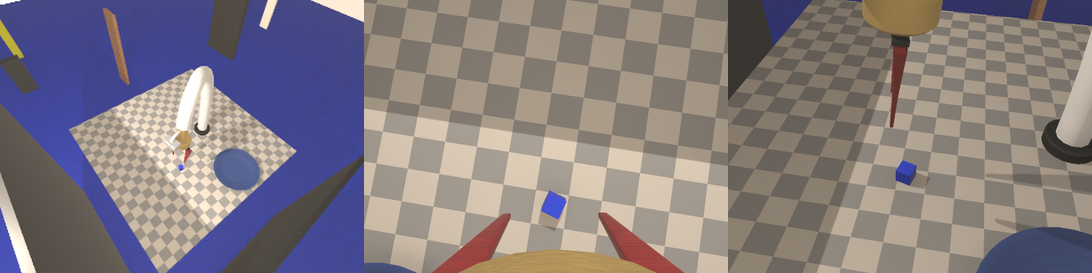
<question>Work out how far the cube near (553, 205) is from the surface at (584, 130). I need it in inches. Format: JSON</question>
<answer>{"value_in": 4.0}</answer>
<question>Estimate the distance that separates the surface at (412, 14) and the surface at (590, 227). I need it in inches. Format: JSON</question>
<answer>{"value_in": 14.6}</answer>
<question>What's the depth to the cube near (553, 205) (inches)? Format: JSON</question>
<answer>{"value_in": 10.7}</answer>
